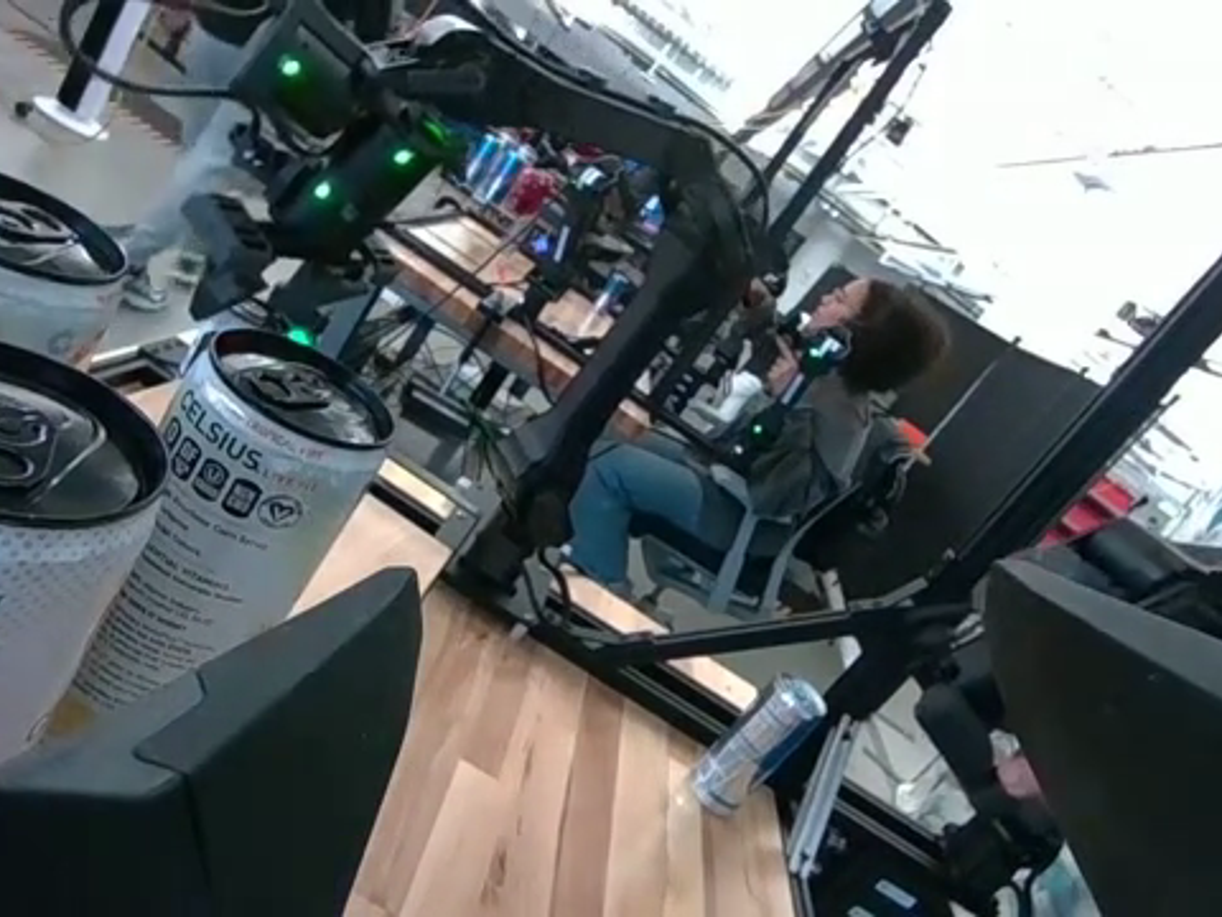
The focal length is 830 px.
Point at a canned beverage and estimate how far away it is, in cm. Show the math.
Location: (785, 711)
Edge pixels: (700, 800), (812, 685)
Apparent size = √((812 − 700)² + (800 − 685)²) = 161 px
Physical size ≈ 14.8 cm
Depth = focal length × physical size / apparent size = 830 × 14.8 / 161 = 76.3 cm
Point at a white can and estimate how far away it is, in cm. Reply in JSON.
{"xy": [276, 431], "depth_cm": 20.5}
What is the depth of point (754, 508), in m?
2.249
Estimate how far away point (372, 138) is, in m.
0.531
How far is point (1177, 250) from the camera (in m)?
4.461
